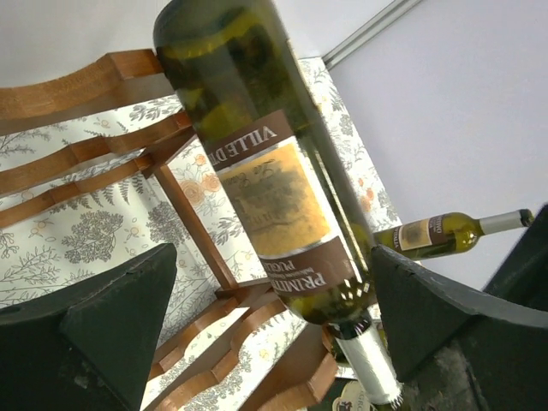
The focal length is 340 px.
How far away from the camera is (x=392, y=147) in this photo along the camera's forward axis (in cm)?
82.1

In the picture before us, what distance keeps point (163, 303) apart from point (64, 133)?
34.8 centimetres

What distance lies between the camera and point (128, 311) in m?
0.103

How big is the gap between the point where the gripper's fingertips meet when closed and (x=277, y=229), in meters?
0.036

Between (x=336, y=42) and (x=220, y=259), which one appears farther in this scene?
(x=336, y=42)

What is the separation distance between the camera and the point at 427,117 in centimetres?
74.7

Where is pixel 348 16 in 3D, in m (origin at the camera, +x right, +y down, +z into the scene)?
(0.142, -0.373, 0.643)

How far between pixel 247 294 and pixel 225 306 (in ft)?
0.109

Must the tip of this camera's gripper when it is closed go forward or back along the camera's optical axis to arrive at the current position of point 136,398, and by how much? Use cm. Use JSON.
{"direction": "back", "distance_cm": 4.0}

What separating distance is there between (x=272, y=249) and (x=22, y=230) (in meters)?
0.295

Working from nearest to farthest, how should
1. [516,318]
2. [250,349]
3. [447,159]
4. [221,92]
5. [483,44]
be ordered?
[516,318] < [221,92] < [250,349] < [483,44] < [447,159]

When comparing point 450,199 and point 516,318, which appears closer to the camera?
point 516,318

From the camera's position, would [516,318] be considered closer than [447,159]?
Yes

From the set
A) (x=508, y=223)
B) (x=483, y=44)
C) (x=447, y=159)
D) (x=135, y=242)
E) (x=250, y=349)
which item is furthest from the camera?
(x=447, y=159)

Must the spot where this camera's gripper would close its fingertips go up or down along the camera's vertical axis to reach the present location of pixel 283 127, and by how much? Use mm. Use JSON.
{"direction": "up", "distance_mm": 62}

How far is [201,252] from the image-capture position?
1.420ft

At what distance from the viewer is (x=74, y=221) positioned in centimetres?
37.0

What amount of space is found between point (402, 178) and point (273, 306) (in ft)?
2.028

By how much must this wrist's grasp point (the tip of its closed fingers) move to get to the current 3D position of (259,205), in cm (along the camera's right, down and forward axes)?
(-0.7, -2.1, 3.4)

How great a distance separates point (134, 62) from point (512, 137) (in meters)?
0.738

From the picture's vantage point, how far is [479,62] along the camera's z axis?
651 millimetres

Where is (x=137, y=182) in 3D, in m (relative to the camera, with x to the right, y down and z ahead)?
(-0.178, -0.033, 0.430)

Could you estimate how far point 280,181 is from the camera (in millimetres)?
177

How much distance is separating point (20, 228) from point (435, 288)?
391 millimetres

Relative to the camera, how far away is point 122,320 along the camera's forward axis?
0.324 ft

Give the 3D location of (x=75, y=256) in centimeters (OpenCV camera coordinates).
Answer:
(-21.8, 5.2, 36.2)

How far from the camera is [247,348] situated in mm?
466
